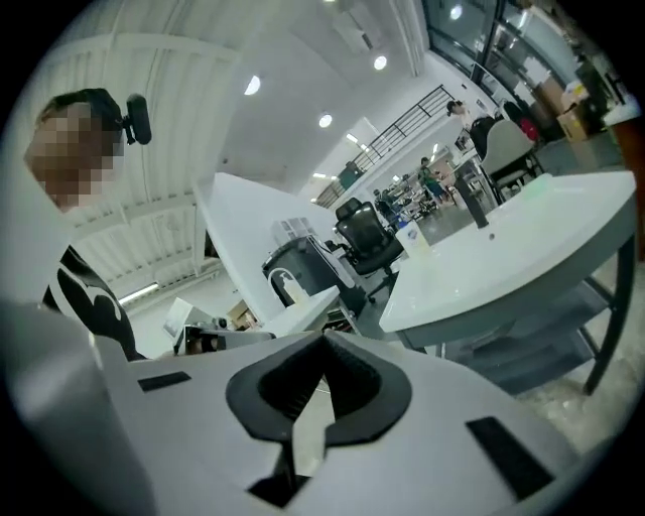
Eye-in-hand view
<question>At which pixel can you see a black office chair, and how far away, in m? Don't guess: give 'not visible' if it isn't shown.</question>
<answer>x=363, y=235, 1.73 m</answer>
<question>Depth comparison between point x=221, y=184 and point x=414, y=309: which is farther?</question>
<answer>Point x=221, y=184</answer>
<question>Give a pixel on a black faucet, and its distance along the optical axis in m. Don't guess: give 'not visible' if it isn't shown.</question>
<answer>not visible</answer>
